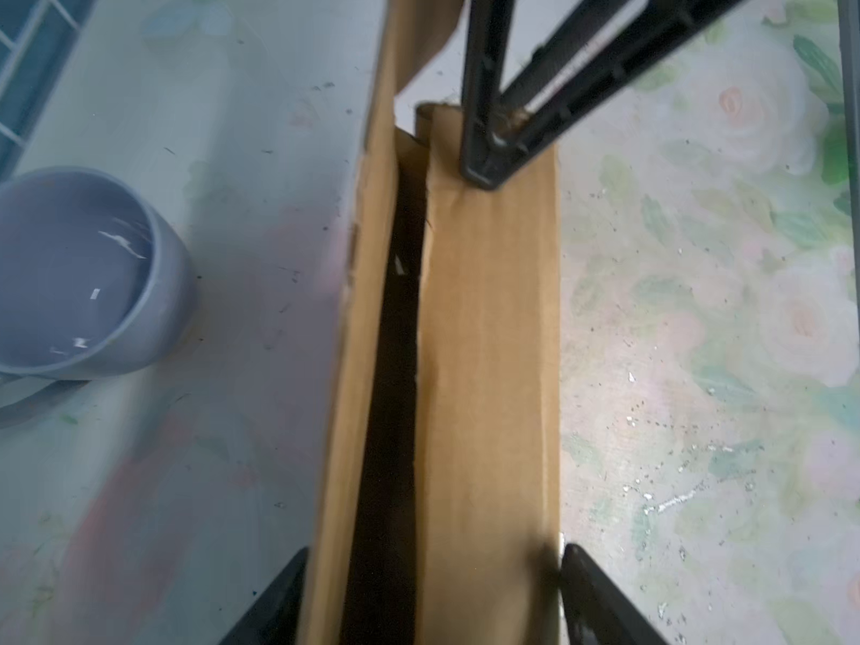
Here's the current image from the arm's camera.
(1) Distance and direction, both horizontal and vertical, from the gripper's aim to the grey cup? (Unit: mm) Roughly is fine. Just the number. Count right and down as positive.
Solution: -241, -14
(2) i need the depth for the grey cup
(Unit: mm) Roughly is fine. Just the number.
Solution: 233
